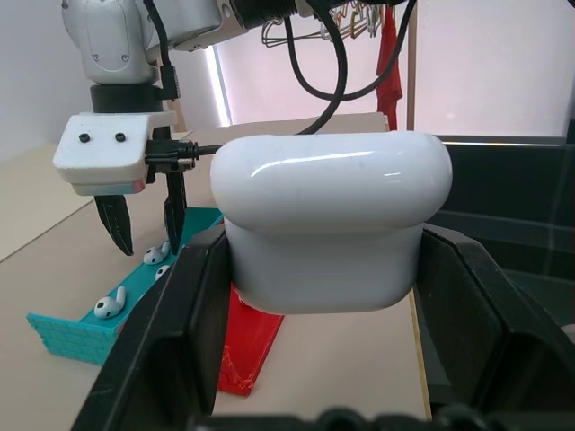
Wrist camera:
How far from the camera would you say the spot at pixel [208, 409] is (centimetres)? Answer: 7.2 centimetres
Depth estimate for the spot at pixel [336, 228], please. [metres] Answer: 0.077 metres
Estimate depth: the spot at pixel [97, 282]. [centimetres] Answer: 28.9 centimetres
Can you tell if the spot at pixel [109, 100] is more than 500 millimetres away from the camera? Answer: no
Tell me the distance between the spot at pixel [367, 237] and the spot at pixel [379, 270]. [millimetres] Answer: 10 millimetres
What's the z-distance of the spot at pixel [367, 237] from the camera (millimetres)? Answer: 83 millimetres
